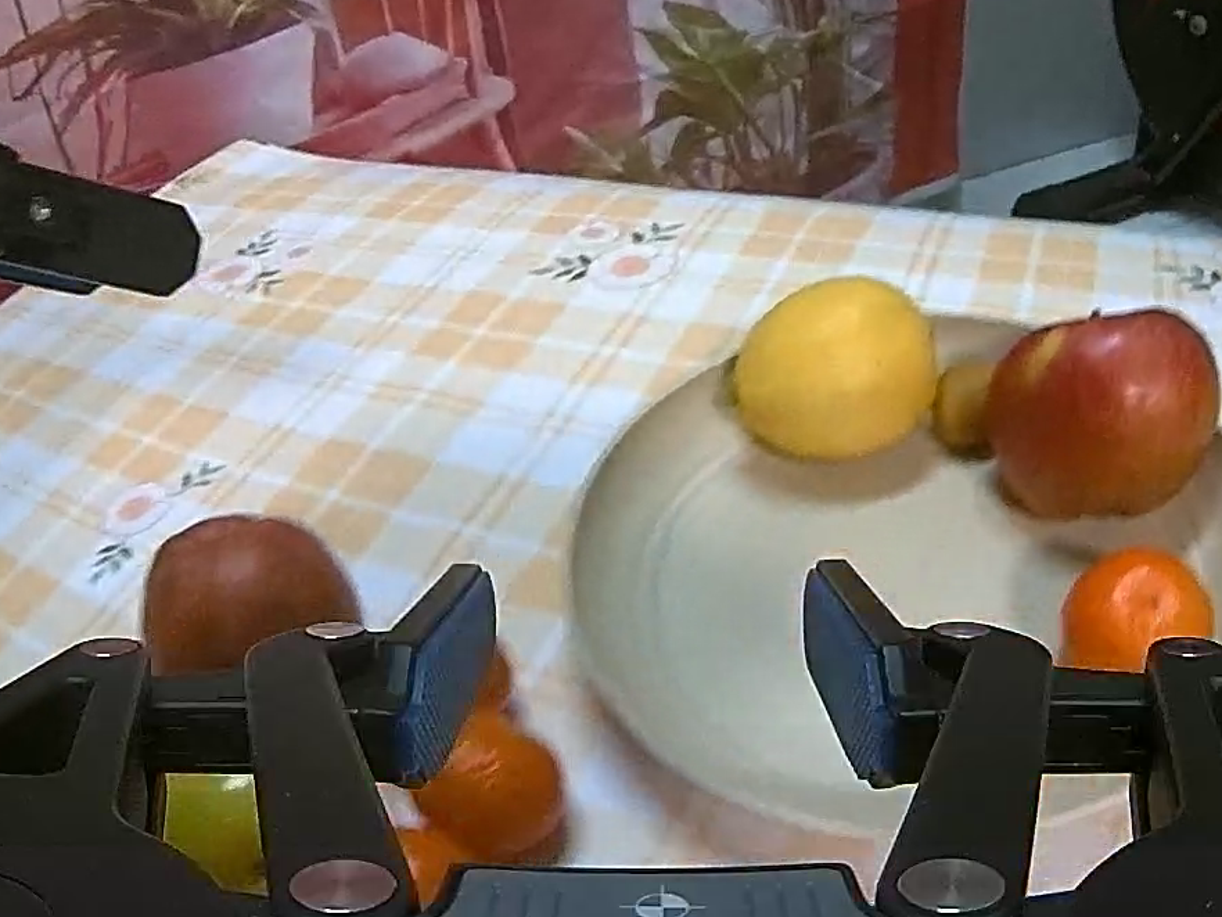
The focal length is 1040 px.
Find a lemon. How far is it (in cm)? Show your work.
Location: (834, 362)
Edge pixels: (727, 395), (936, 350)
Span in pixels = √((936 − 727)² + (395 − 350)²) = 214 px
True span ≈ 6.5 cm
Depth = focal length × true span / span in pixels = 1040 × 6.5 / 214 = 31.6 cm
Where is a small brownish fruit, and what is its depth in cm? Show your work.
Location: (962, 406)
Edge pixels: (958, 455), (967, 358)
Span in pixels = √((967 − 958)² + (455 − 358)²) = 97 px
True span ≈ 3.0 cm
Depth = focal length × true span / span in pixels = 1040 × 3.0 / 97 = 32.2 cm
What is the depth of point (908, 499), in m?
0.305
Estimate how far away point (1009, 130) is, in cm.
147.9
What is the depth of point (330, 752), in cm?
7.4
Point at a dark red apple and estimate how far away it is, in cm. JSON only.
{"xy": [240, 593], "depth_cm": 23.6}
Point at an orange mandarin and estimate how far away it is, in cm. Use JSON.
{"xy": [495, 784], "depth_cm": 21.4}
